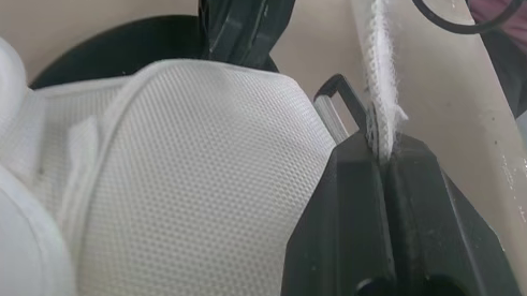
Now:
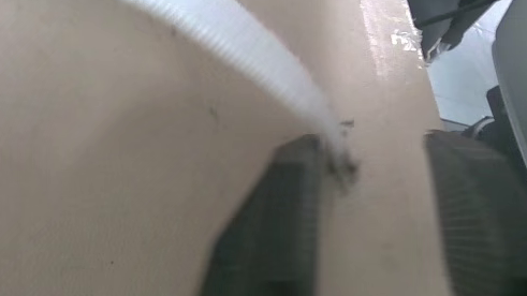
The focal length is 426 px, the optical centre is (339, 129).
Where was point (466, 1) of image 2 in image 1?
out of view
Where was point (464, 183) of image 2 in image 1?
on the gripper
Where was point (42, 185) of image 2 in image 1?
out of view
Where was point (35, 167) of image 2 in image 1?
out of view
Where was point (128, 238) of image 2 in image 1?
out of view
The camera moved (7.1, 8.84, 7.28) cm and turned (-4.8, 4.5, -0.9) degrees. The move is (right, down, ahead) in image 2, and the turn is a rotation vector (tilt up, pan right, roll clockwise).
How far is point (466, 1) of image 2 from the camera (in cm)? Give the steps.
Match in image 1: out of view, so can't triangulate
Depth by eye ≈ 79.4 cm
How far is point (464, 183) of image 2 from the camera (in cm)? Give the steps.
Match in image 1: it moves with the camera, so can't triangulate
Depth by eye ≈ 7.5 cm
